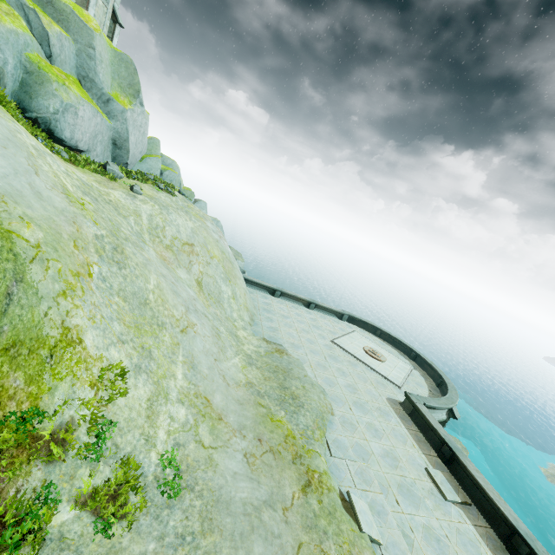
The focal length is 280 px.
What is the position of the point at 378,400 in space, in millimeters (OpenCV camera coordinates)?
(5916, 7186, 16250)

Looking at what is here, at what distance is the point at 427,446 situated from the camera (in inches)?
551

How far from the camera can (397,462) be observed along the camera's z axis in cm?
1198

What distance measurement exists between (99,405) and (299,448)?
6.61m

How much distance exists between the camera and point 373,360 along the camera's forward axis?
21.3 m

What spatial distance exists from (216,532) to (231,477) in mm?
1398

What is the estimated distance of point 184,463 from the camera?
7.48 m

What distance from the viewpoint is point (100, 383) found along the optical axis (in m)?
6.92

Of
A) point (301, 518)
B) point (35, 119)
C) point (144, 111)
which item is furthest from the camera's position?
point (144, 111)

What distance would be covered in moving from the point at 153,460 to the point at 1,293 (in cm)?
518

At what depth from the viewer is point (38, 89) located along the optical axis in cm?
1257

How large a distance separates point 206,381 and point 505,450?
51639mm

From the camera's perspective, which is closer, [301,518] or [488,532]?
[301,518]

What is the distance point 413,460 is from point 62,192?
17273 mm

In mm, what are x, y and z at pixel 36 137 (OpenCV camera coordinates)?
(-10176, -5922, 11734)

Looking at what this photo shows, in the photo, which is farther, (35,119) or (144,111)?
(144,111)

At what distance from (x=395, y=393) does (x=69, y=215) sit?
19.3 meters

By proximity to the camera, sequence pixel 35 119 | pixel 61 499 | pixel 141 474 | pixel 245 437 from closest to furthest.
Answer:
1. pixel 61 499
2. pixel 141 474
3. pixel 245 437
4. pixel 35 119

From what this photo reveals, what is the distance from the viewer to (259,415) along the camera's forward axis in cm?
1043

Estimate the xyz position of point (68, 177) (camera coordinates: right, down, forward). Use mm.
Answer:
(-7463, -3584, 9930)

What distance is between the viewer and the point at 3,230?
5.85 m

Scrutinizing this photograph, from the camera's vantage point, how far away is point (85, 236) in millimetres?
8391

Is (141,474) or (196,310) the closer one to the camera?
(141,474)
